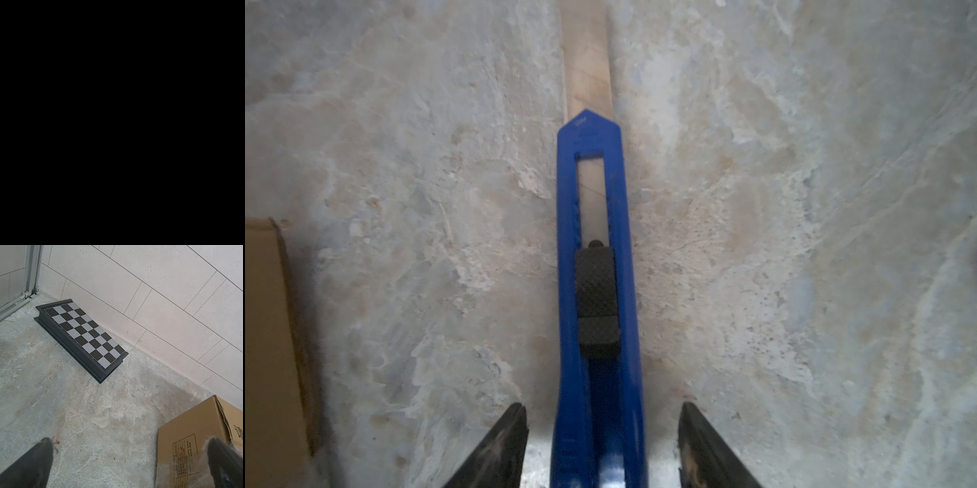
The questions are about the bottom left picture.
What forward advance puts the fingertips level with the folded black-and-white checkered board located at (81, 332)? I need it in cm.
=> about 36.3 cm
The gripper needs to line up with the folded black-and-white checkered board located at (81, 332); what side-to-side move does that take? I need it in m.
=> 0.128 m left
